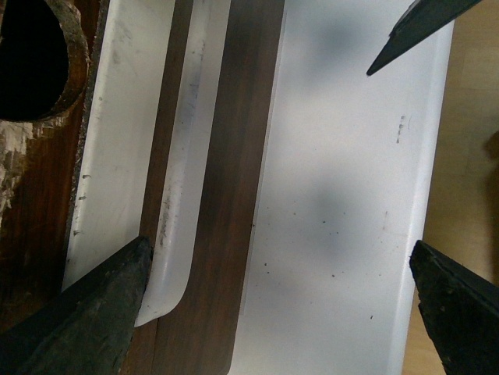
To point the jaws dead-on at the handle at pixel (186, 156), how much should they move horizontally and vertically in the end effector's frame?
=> left 30mm and up 28mm
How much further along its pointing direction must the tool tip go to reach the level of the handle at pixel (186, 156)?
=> 11mm
